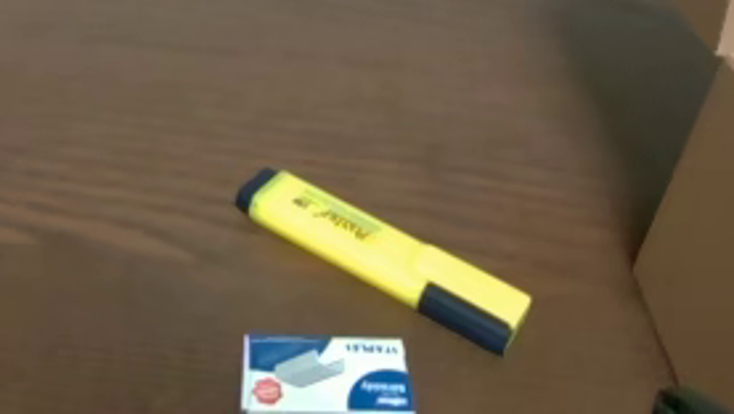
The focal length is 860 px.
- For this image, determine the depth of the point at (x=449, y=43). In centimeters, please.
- around 46.6 centimeters
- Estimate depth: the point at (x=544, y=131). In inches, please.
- around 16.5 inches
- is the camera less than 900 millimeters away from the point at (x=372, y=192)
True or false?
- true
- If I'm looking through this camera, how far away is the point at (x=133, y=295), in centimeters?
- around 30.9 centimeters
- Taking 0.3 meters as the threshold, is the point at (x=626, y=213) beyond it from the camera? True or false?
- true
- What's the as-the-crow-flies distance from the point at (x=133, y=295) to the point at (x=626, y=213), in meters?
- around 0.207 meters
